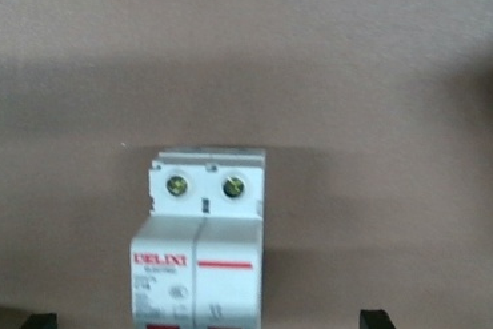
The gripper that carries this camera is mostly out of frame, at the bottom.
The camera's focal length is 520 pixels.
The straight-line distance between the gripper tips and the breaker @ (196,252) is 1.3 inches.
